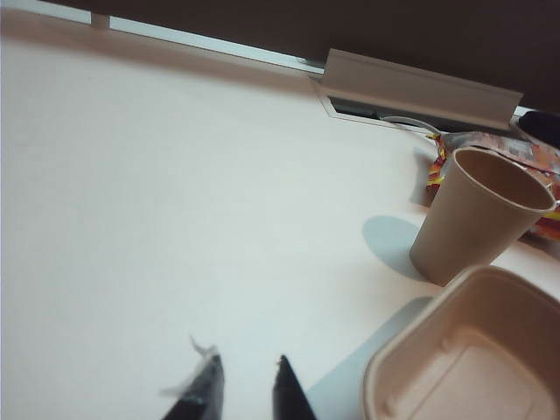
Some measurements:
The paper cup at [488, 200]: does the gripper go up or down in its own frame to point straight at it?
down
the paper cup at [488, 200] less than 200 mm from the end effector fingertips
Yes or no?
no
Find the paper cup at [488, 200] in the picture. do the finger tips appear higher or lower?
lower
